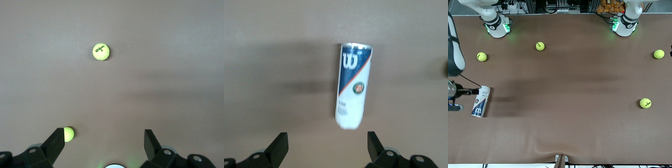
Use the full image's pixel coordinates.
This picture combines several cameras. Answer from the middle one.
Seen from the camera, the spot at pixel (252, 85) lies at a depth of 37.5 centimeters.
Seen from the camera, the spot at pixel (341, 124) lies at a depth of 35.4 centimeters.
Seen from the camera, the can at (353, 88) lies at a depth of 31.4 centimeters.
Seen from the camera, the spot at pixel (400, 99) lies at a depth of 40.3 centimeters.
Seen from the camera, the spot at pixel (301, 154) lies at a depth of 46.1 centimeters.
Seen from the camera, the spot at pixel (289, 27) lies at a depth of 33.0 centimeters.
